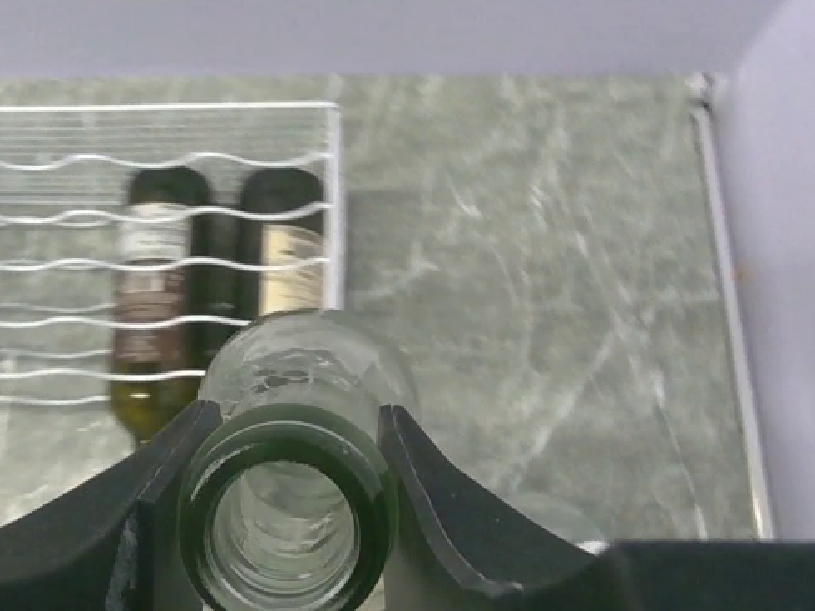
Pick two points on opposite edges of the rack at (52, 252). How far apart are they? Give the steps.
True size ≈ 24.1 cm
Endpoints: (51, 106), (55, 404)
Size in the image = √((55 − 51)² + (404 − 106)²) = 298 px
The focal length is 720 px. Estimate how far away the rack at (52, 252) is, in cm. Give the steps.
Depth = focal length × true size ÷ size in the image = 720 × 24.1 ÷ 298 = 58.2 cm
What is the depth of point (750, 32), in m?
0.62
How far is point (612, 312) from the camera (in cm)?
60.6
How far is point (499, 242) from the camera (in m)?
0.63
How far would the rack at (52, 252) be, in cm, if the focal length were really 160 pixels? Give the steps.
Depth = focal length × true size ÷ size in the image = 160 × 24.1 ÷ 298 = 12.9 cm
